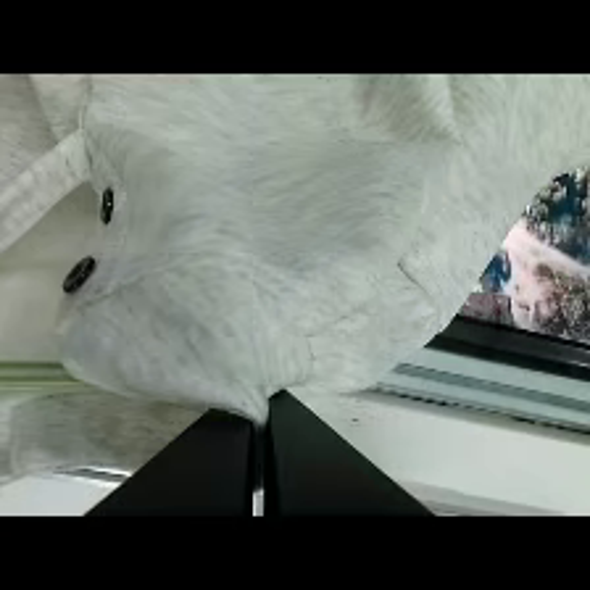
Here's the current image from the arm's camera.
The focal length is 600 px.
Distance from the surface at (536, 478) to the surface at (499, 499) in centimeters? Roughly is fine. Just the number.
=> 3
Could you estimate how far the surface at (370, 420) is from the camera in centimeters? Roughly is fine. Just the number.
=> 42
How far into the scene is the surface at (536, 478), counting from the camera in centimeters? Roughly is fine. Just the number.
=> 45
What's the distance between the surface at (370, 420) and the surface at (483, 430) in centimeters? Roughly is fine. Just the number.
=> 8
Tell me how far into the scene the surface at (528, 317) sits, measured from the camera. (in centimeters) Roughly is fine. Just the number.
=> 40
What is the distance between the camera and the surface at (485, 420) in centimeters? Roughly is fine. Just the number.
=> 43
Between the surface at (528, 317) and the surface at (528, 462), what's the distance in centimeters? Roughly is fine. Just the number.
=> 12
